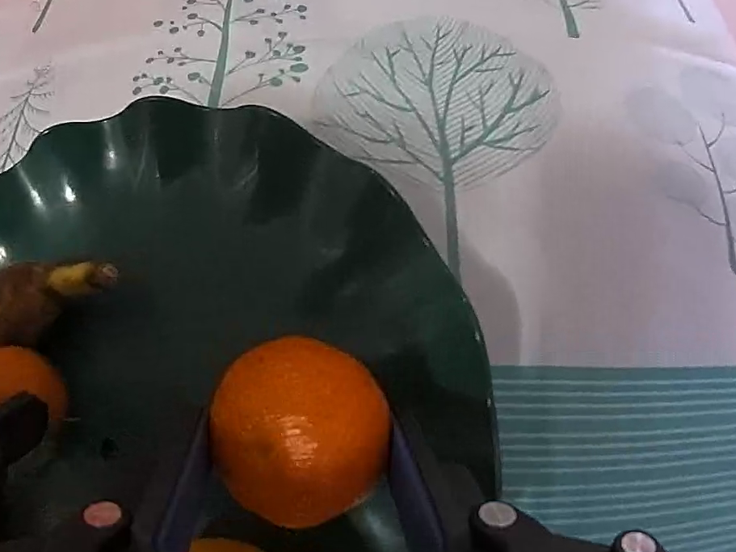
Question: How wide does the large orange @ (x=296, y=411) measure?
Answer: 4.3 centimetres.

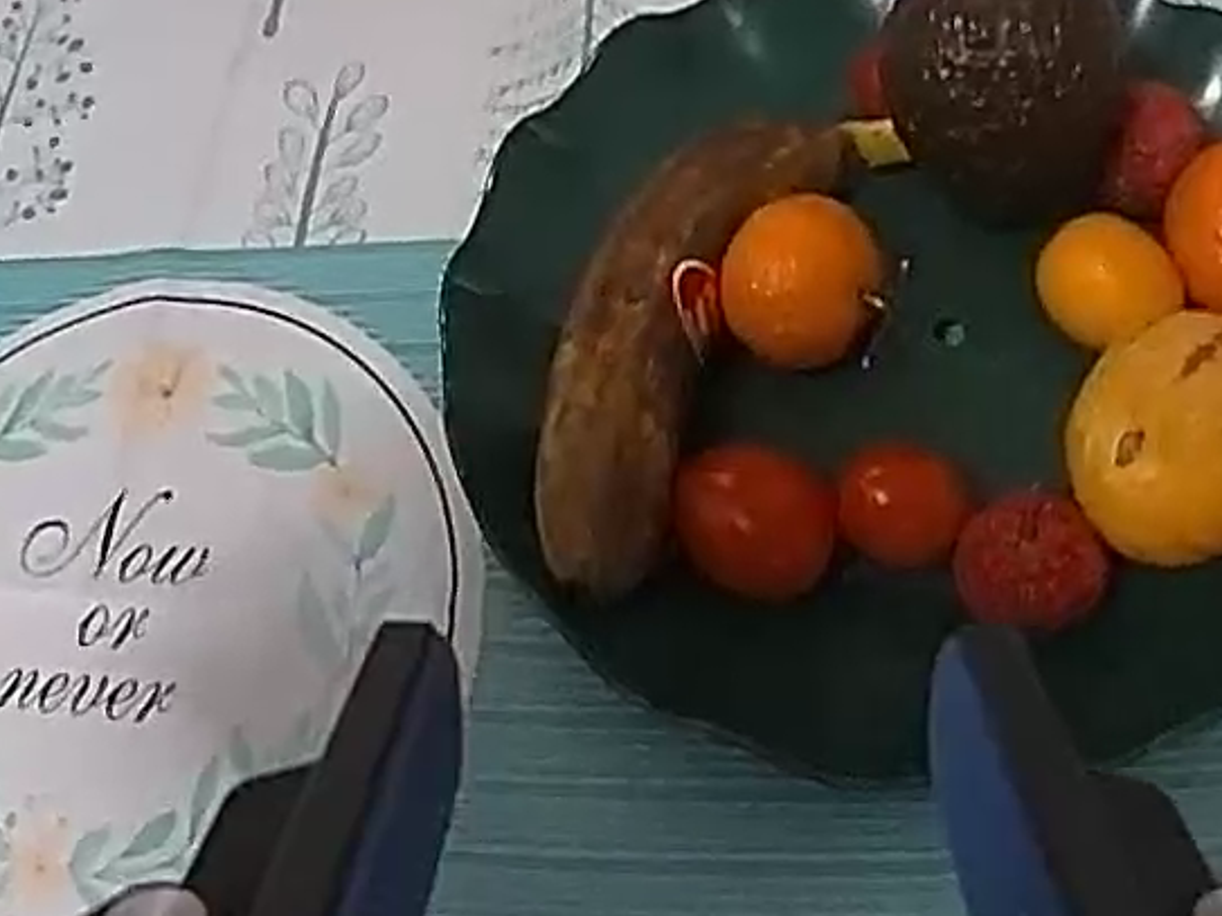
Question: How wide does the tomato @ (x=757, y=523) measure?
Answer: 3.5 centimetres.

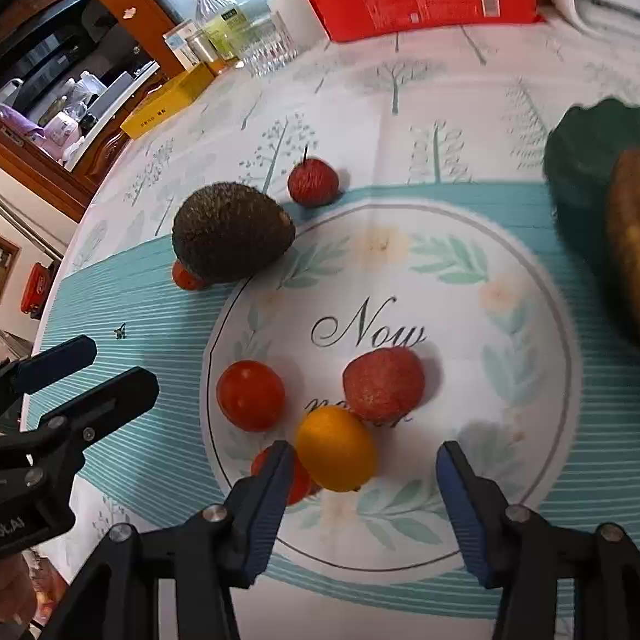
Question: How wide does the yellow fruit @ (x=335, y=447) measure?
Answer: 2.9 centimetres.

